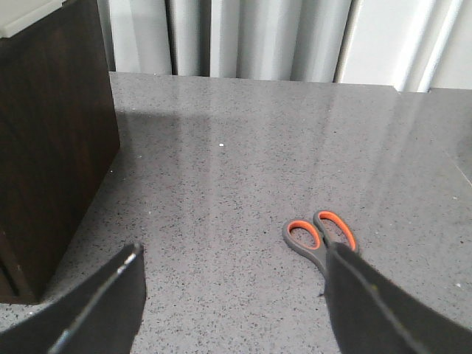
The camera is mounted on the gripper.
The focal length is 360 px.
The lateral offset of the scissors @ (315, 254) from the gripper fingertips is 8.1 cm right.
The axial distance from the jaws to the scissors @ (315, 254) is 21.9 cm.
